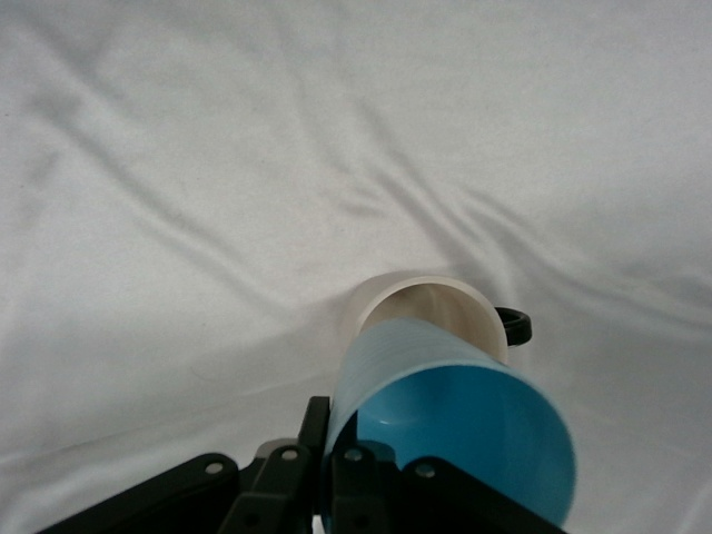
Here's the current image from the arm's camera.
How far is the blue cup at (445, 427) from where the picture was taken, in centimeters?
19.4cm
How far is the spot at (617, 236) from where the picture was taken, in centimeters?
34.8cm
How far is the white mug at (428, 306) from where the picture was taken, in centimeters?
32.1cm
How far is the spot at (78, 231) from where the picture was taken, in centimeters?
29.8cm
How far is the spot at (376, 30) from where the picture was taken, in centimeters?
31.3cm
